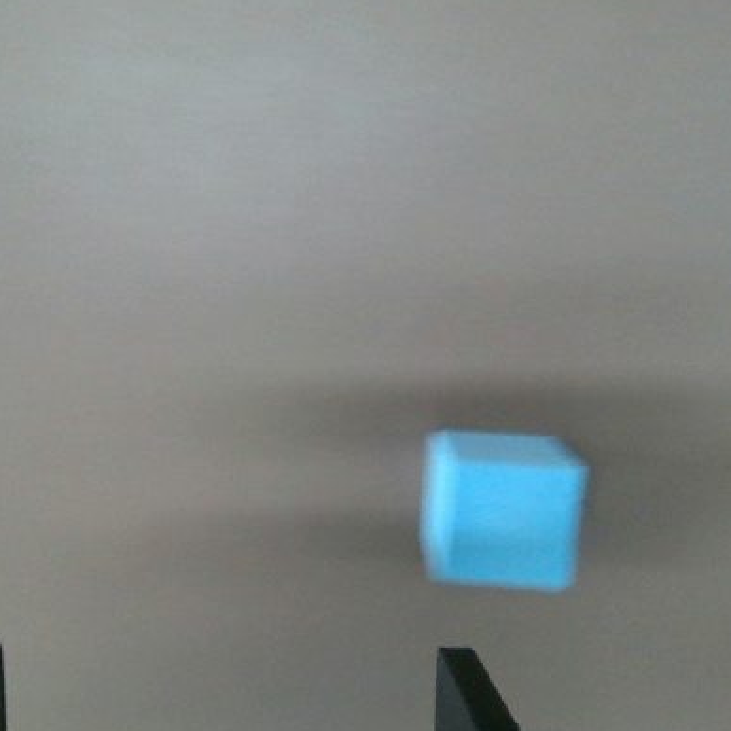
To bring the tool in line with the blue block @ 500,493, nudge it right.
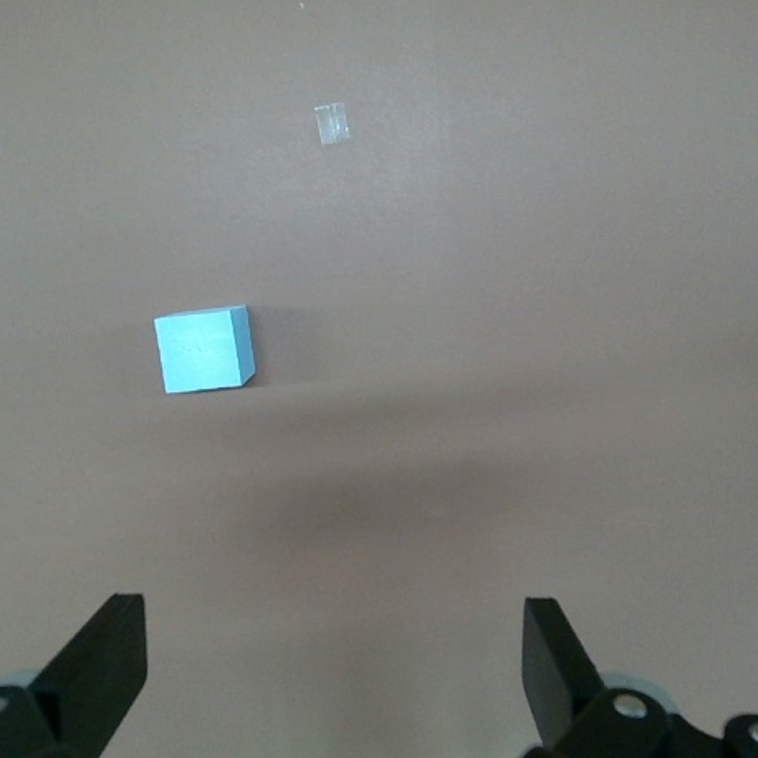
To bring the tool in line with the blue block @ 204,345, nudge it left.
